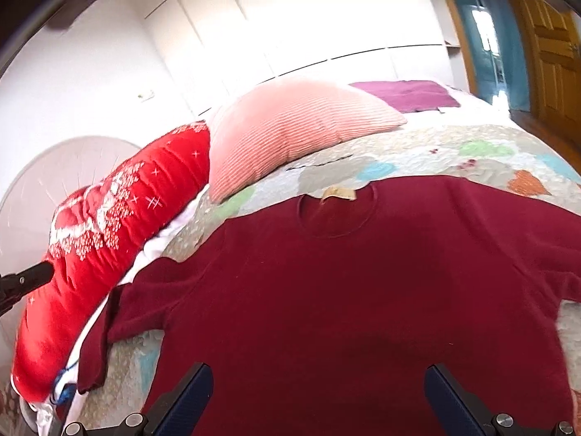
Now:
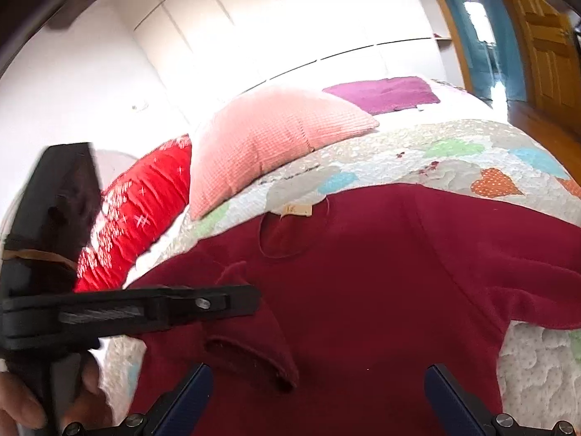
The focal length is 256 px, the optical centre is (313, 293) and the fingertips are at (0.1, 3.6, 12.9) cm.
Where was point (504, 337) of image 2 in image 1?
[558, 313]
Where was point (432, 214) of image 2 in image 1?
[480, 205]
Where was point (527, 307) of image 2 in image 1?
[575, 288]
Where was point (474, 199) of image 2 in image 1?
[514, 195]
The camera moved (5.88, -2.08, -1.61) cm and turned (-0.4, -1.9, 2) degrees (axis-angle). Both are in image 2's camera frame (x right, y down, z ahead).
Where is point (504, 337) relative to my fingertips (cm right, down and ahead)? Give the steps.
Match in image 1: (558, 313)
Lens distortion: too large to triangulate
Depth by eye ~ 13.0 cm
Right of the camera ~ 12.3 cm
Down from the camera ~ 2.8 cm
From the fingertips = (right, down, depth) - fingertips = (12.3, 2.8, 13.0) - (0.1, 3.6, 12.9) = (12.2, -0.8, 0.1) cm
Between the fingers? no
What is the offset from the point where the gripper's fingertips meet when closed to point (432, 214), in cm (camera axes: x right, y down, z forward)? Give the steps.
Match in image 1: (480, 205)
Lens distortion: too large to triangulate
Depth by eye ~ 21.2 cm
Right of the camera ~ 11.0 cm
Down from the camera ~ -7.3 cm
From the fingertips = (right, down, depth) - fingertips = (11.0, -7.3, 21.2) - (0.1, 3.6, 12.9) = (10.9, -10.9, 8.3) cm
Between the fingers? no
